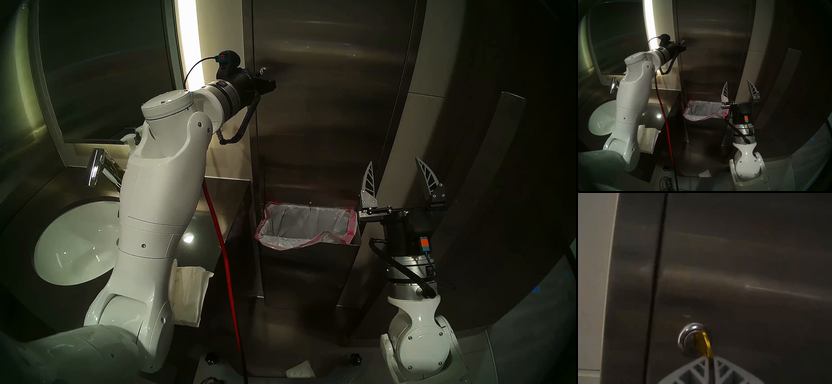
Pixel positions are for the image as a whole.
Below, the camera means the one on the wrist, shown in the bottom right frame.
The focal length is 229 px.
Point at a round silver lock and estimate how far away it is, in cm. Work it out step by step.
Location: (689, 338)
Edges: (687, 356), (695, 322)
Span in the image = sqrt((695 - 687)**2 + (356 - 322)**2) = 35 px
Physical span ~ 2.1 cm
Distance = focal length * physical span / span in the image = 229 * 2.1 / 35 = 13.7 cm
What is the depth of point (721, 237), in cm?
13.5
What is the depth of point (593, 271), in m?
0.12
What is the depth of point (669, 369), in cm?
13.8
